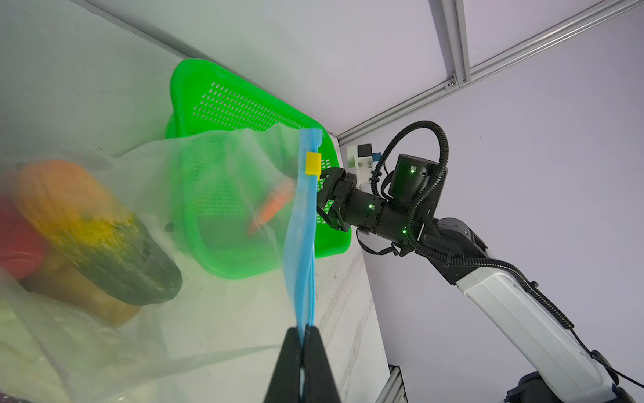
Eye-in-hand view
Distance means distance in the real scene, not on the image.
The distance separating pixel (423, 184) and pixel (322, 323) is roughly 0.355 m.
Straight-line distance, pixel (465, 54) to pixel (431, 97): 0.168 m.
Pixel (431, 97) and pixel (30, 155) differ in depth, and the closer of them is pixel (30, 155).
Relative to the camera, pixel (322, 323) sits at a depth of 0.539 m.
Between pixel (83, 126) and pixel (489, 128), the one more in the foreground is pixel (83, 126).
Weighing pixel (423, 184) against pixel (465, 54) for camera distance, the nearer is pixel (423, 184).
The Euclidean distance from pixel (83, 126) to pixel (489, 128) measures 0.846 m.
